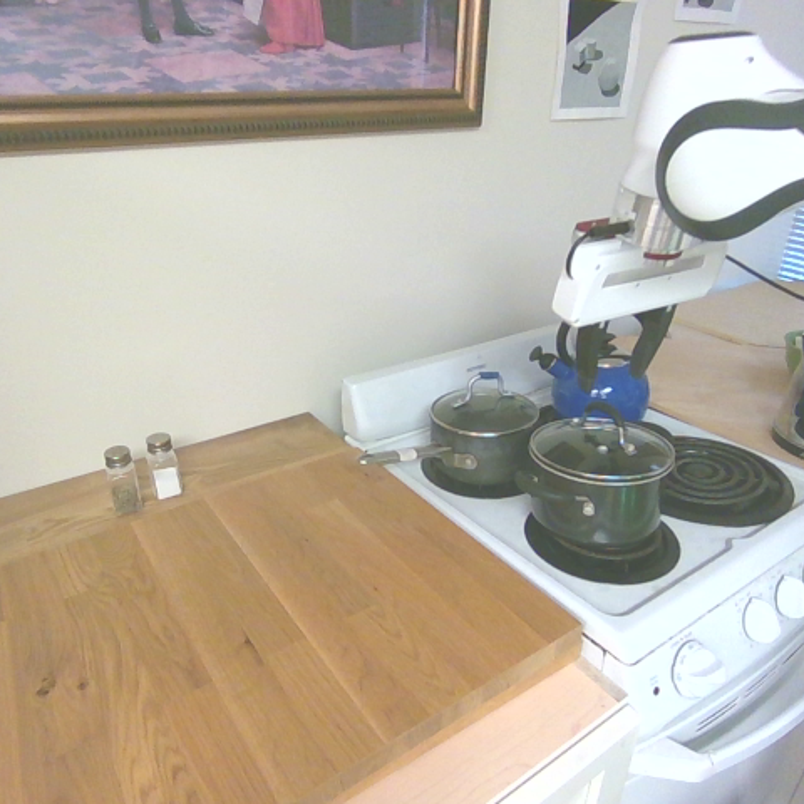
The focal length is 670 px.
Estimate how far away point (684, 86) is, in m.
0.554
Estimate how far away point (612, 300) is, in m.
0.662
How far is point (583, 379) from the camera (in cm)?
74.1
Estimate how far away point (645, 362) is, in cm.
75.3
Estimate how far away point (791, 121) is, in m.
0.440
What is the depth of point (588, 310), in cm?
65.5
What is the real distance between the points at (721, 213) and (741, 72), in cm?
14.5
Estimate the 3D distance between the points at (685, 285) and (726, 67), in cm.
22.2
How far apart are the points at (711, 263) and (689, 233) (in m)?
0.207
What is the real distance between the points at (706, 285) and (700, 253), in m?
0.043
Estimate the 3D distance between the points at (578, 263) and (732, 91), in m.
0.179
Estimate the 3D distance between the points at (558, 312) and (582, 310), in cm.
2.3
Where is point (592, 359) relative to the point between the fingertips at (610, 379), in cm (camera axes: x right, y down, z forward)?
-3.7, -2.0, -4.7
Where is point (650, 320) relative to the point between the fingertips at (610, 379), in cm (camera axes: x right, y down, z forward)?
3.2, -6.3, -3.1
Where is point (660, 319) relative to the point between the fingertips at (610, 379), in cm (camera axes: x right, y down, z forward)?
4.0, -6.4, -3.7
